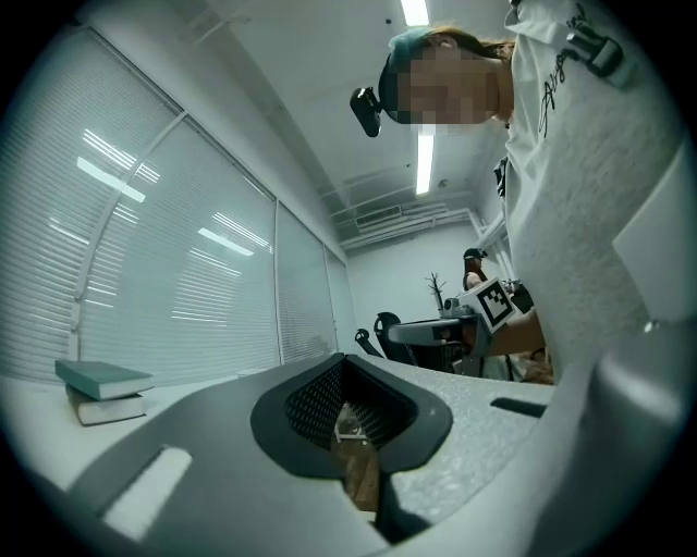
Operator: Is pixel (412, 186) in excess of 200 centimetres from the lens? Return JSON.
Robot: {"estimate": true}
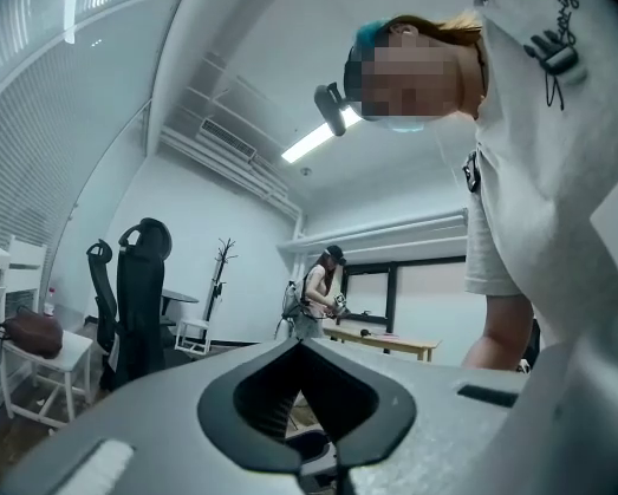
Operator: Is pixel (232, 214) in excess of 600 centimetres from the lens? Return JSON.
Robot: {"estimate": false}
